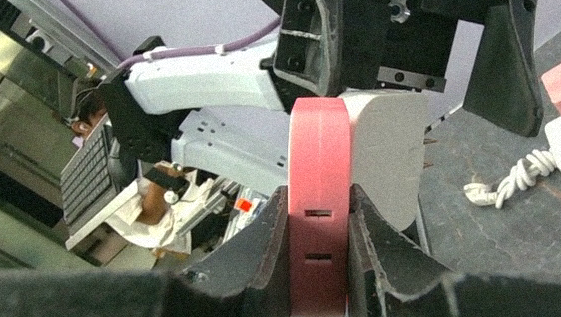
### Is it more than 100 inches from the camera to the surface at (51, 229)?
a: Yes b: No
a

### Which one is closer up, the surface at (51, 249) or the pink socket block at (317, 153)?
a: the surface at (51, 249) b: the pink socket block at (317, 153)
b

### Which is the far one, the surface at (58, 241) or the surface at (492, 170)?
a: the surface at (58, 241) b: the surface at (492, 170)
a

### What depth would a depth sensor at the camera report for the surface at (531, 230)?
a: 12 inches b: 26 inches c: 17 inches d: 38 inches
c

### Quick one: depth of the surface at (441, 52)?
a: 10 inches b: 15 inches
a

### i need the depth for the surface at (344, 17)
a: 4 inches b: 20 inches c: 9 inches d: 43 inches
c

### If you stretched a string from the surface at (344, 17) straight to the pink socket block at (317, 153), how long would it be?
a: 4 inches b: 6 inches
b

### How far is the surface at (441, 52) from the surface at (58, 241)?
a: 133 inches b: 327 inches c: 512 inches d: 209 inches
d

